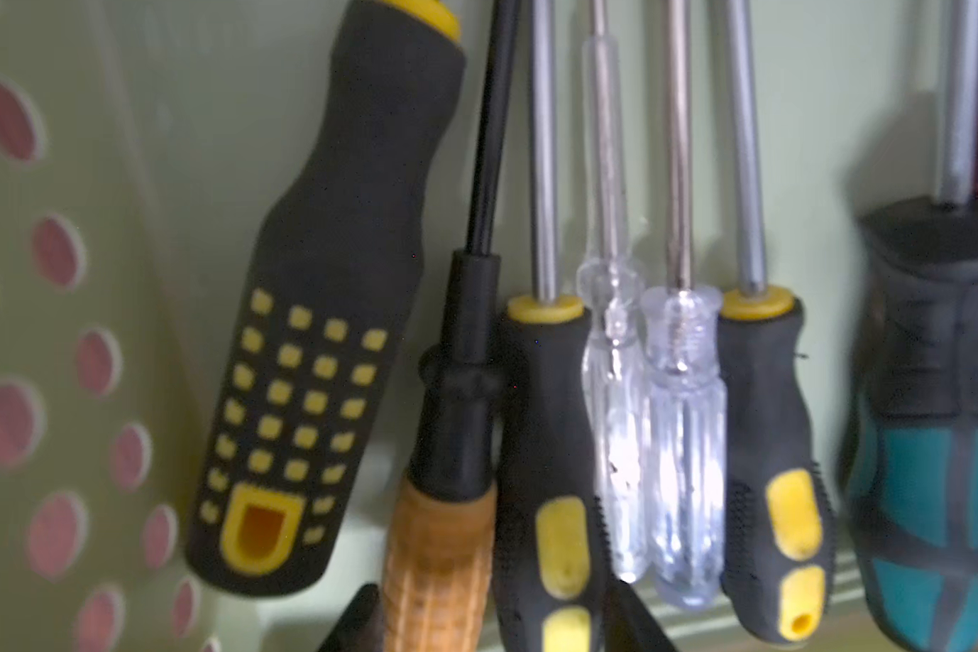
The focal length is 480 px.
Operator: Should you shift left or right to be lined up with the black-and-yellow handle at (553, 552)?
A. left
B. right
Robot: B
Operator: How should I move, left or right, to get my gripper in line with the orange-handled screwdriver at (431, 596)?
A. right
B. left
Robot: B
